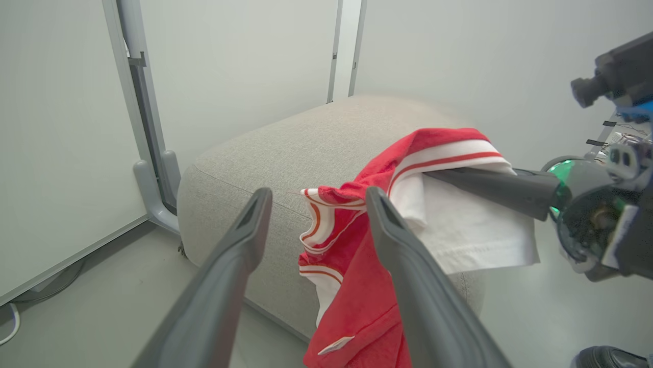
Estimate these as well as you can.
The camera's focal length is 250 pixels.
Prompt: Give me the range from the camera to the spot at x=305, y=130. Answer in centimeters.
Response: roughly 57.2 cm

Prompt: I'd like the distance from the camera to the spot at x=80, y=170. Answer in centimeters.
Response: roughly 52.1 cm

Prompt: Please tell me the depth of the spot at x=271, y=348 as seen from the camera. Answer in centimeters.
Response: roughly 50.1 cm

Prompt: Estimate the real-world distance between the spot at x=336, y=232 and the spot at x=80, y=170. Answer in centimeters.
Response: roughly 64.1 cm

